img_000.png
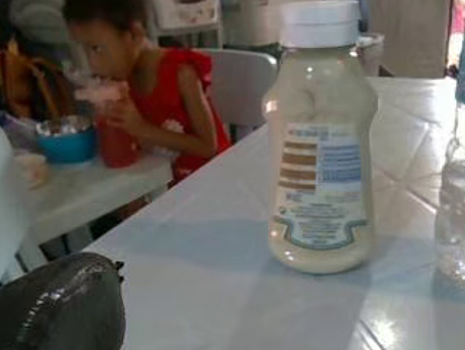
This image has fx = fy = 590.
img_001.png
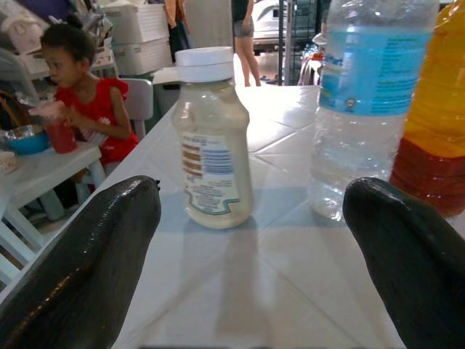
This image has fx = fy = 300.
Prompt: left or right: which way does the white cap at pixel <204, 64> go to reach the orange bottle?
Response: Right.

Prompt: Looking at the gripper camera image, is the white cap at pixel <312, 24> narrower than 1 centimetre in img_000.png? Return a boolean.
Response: False

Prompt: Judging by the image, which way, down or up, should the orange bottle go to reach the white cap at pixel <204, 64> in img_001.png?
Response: Up.

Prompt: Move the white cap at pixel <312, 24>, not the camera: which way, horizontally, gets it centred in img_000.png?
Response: Left.

